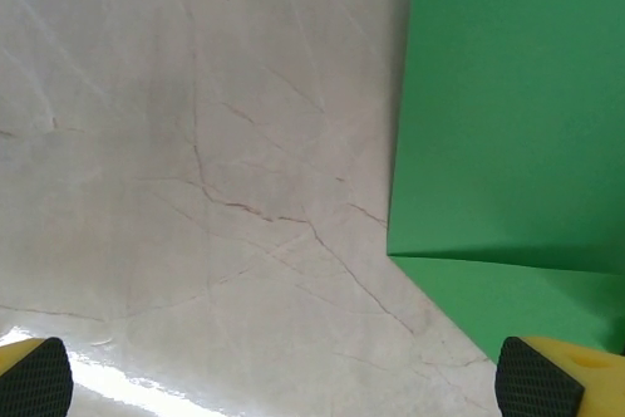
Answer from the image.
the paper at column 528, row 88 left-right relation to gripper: right
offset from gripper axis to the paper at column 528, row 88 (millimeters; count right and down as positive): [86, -26]
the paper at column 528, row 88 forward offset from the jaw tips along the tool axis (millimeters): 96
